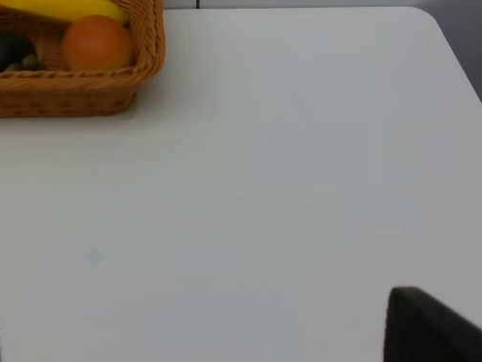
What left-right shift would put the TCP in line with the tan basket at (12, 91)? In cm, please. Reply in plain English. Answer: Measured left/right from the fingertips, the tan basket at (12, 91) sits 14.0cm left.
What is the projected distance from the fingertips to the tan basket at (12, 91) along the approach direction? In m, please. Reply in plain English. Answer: Ignoring sideways offset, the tan basket at (12, 91) is ahead of the fingertips along the gripper's pointing direction by 0.381m.
